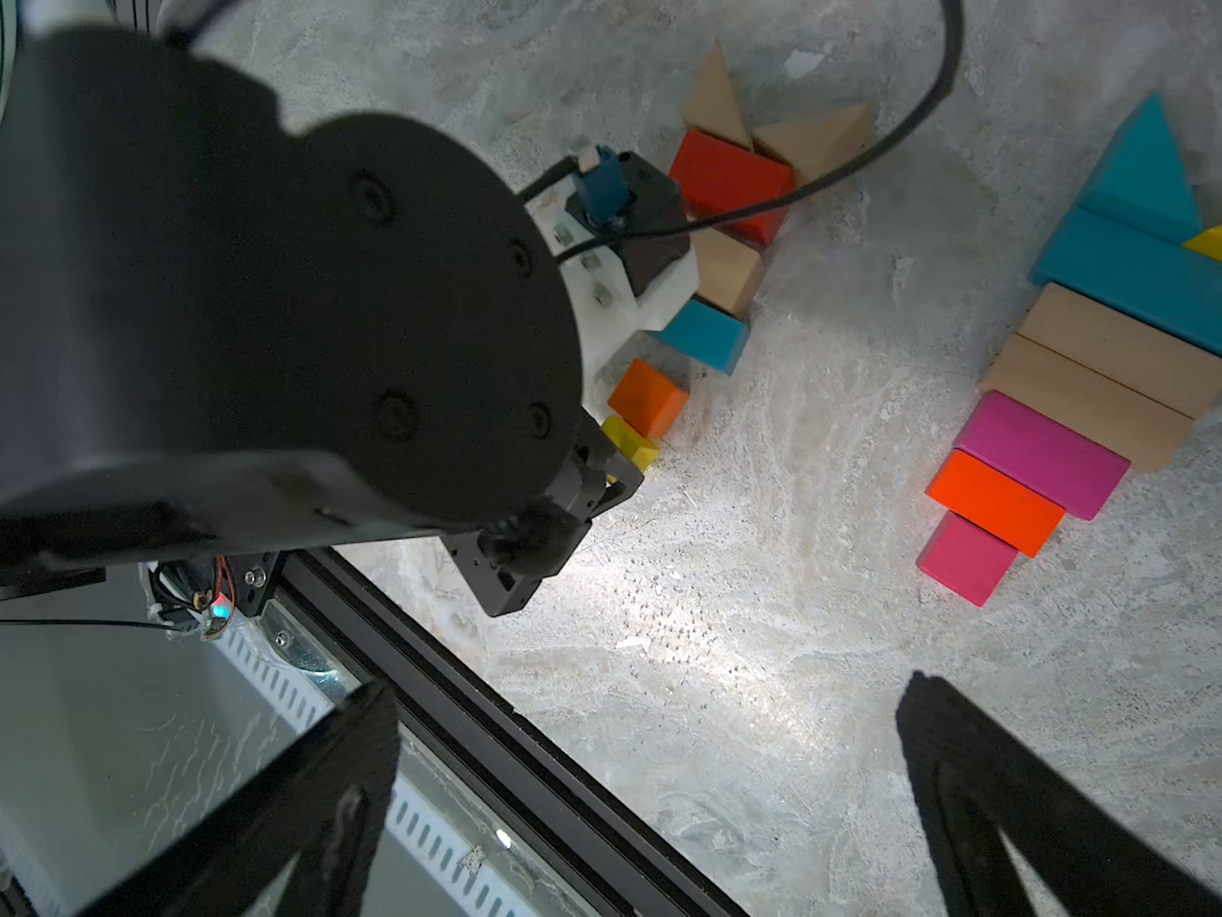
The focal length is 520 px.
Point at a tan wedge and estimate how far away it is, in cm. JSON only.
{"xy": [715, 100], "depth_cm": 27.6}
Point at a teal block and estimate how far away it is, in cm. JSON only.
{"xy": [704, 332], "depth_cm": 27.4}
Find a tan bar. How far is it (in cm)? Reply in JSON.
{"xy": [1085, 406], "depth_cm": 22.8}
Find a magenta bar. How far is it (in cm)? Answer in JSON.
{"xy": [1041, 453], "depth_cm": 23.2}
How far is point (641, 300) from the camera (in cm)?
20.7
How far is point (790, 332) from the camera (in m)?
0.281
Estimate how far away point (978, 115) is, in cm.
25.7
